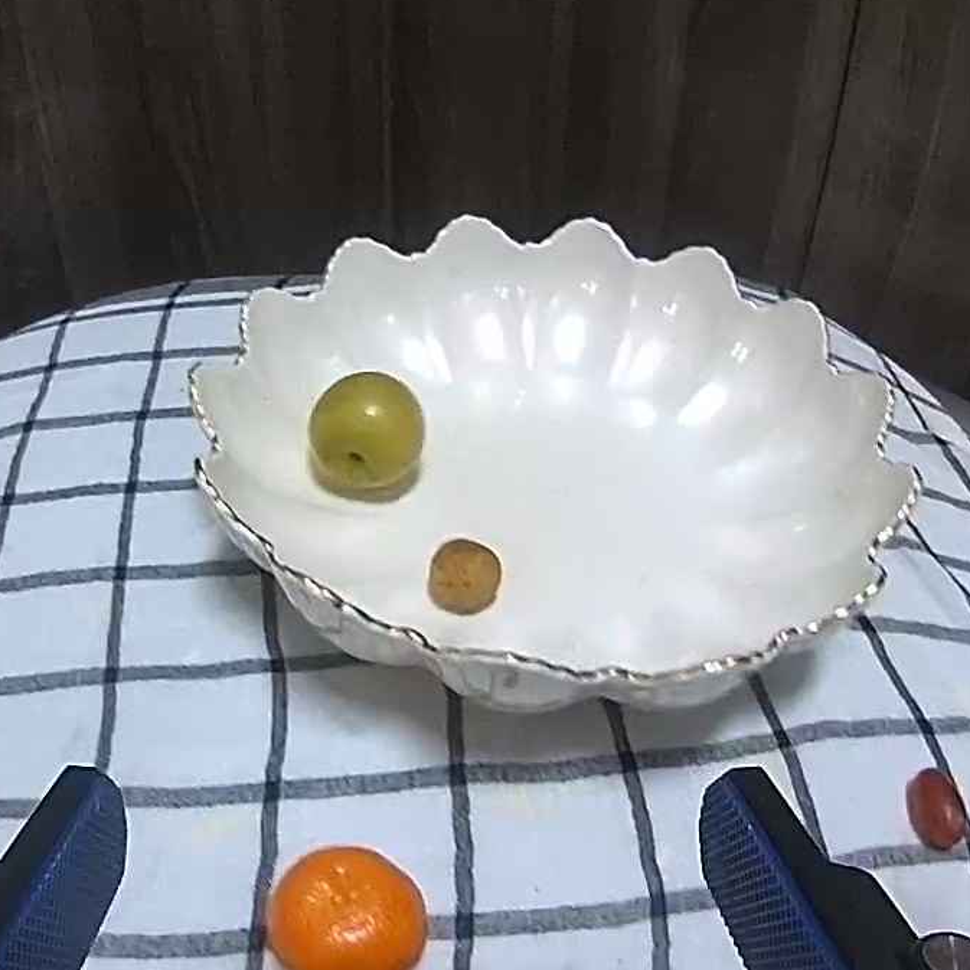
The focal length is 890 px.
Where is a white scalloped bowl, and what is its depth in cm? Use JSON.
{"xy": [712, 487], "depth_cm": 38.3}
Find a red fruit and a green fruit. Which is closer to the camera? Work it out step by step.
Red fruit: at (936, 807), depth ≈ 25.6 cm
Green fruit: at (366, 437), depth ≈ 35.7 cm
Compare the depths: 25.6 < 35.7
Closer: red fruit
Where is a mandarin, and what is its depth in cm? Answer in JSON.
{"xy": [348, 923], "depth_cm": 22.1}
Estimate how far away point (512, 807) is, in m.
0.282
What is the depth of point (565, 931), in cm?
24.9
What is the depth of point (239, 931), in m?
0.249
